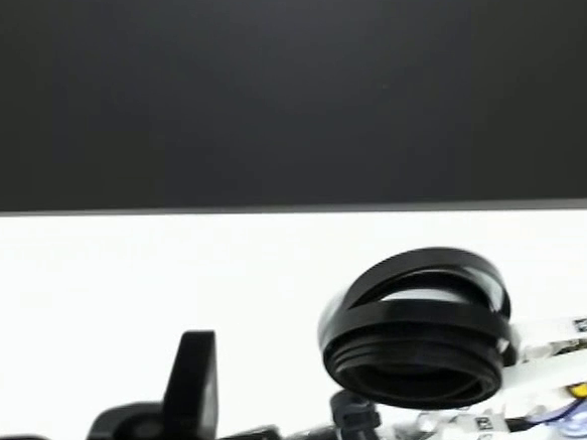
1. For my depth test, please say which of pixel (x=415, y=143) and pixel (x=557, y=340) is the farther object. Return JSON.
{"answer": "pixel (x=557, y=340)"}
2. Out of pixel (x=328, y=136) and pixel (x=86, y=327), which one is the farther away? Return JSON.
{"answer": "pixel (x=86, y=327)"}
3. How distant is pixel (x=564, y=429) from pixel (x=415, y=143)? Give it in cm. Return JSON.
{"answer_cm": 54.9}
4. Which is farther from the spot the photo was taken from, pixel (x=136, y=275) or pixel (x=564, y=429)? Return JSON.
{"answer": "pixel (x=564, y=429)"}
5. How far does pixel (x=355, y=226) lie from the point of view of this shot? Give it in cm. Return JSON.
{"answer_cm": 75.1}
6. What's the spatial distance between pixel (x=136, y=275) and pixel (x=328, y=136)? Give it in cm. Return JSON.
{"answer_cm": 25.6}
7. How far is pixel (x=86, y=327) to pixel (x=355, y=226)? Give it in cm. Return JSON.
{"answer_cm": 32.1}
